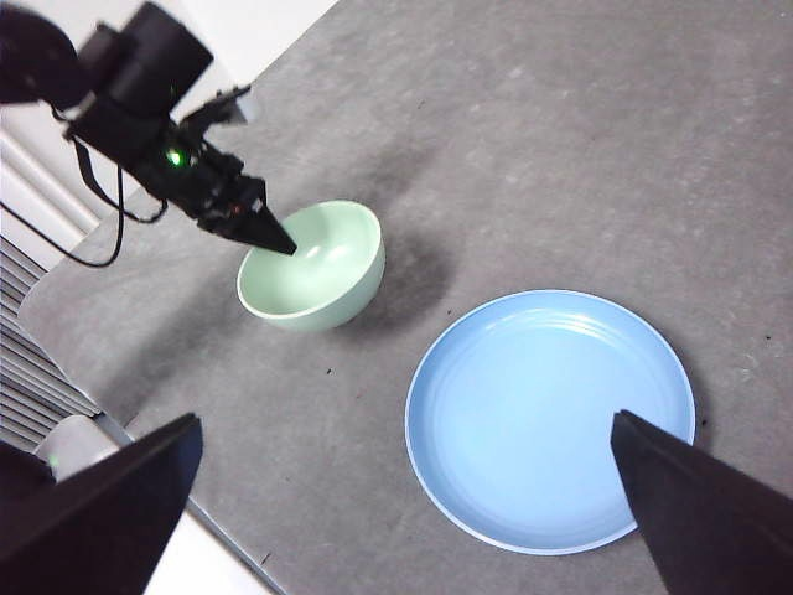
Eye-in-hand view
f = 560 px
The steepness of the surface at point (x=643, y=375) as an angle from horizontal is 28 degrees.
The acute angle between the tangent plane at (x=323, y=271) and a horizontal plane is 19 degrees.
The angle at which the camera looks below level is 49 degrees.
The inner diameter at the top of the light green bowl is 13 centimetres.
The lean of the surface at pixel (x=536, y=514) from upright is 87 degrees.
